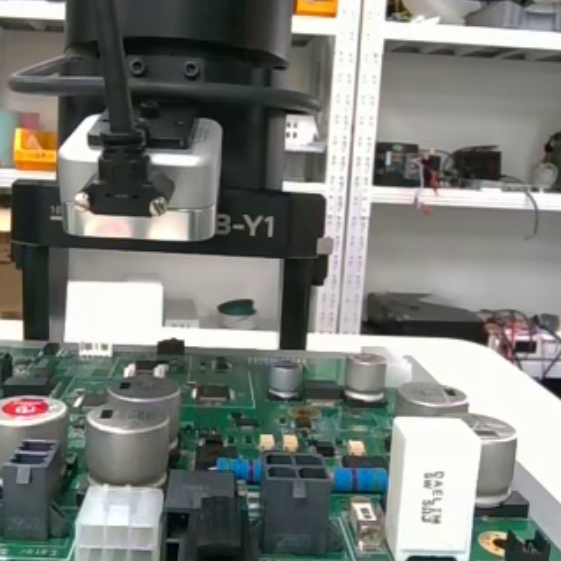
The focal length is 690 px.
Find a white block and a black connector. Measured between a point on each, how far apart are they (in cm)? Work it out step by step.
White block: at (433, 475), depth ~ 14.4 cm
Black connector: at (531, 558), depth ~ 13.4 cm
Offset across the image ~ 2.2 cm
Depth offset = 14.4 - 13.4 = 1.0 cm
Straight-line distance = sqrt(offset across the image**2 + depth offset**2) = sqrt(2.2**2 + 1.0**2) = 2.4 cm
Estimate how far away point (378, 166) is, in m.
2.50
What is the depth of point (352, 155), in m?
2.44
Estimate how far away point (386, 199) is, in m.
2.48
